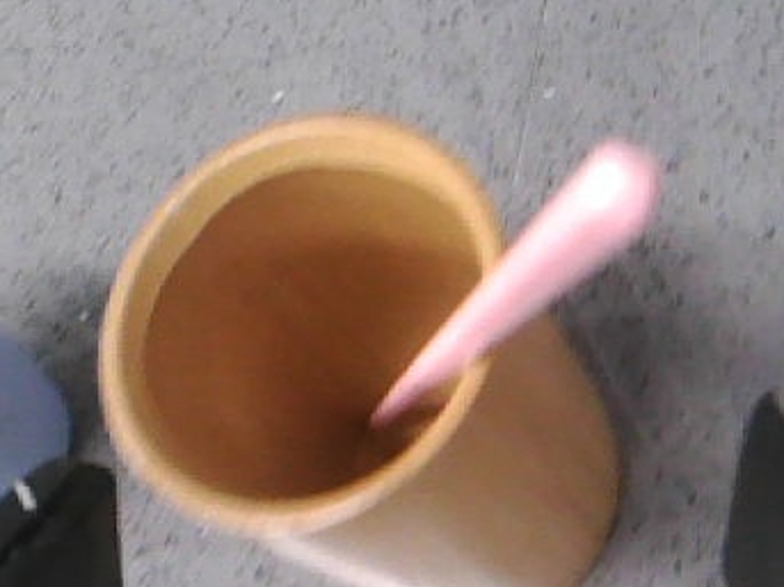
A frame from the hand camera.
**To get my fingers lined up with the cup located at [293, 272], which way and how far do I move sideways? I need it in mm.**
left by 28

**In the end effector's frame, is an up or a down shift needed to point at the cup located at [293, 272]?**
down

